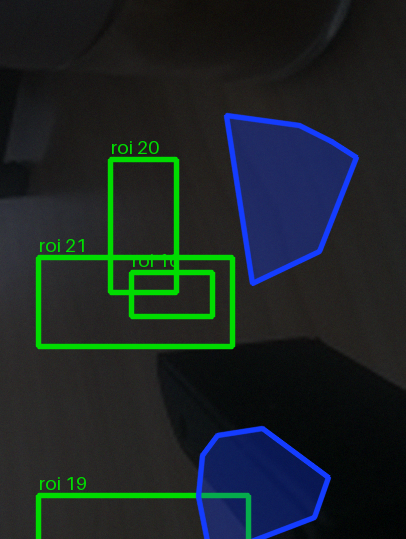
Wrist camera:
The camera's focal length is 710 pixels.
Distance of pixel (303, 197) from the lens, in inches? 7.9in.
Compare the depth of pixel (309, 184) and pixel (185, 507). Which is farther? Pixel (185, 507).
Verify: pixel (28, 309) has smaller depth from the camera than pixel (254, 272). Nope.
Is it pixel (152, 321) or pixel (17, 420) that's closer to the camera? Pixel (152, 321).
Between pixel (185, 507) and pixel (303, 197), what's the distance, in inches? 4.6in.
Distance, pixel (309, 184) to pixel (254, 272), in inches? 1.3in.
